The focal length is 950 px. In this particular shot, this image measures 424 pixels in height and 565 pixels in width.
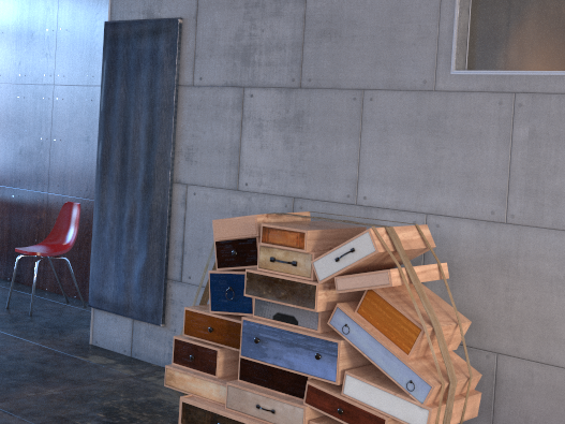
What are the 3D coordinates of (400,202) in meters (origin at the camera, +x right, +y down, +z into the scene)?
(0.69, -0.06, 5.52)

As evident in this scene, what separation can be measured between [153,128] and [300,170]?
141 centimetres

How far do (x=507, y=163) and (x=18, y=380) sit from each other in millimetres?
3497

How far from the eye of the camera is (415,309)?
15.7 feet

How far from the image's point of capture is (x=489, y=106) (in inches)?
201

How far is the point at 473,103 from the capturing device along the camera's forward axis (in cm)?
518

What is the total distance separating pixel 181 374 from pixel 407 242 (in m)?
1.69

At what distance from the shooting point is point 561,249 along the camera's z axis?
16.0ft

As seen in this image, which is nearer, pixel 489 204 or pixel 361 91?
pixel 489 204

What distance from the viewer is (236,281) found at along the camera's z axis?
5.46 meters

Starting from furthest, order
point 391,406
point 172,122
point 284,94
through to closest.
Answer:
point 172,122
point 284,94
point 391,406

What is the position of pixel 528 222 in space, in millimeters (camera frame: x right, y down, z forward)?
(1287, 54, 4984)

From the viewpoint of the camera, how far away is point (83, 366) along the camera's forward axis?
268 inches

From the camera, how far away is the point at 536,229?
16.3 feet

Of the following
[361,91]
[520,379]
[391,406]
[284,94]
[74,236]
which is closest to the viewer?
[391,406]

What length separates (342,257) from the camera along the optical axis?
482 centimetres

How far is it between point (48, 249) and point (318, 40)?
12.8 feet

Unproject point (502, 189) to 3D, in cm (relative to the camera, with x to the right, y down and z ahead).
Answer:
(118, -12, 508)

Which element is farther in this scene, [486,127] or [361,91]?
[361,91]

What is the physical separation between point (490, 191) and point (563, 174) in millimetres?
427

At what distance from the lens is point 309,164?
5967 millimetres

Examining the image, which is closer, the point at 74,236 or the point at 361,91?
the point at 361,91

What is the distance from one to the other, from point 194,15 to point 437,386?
3.32 metres
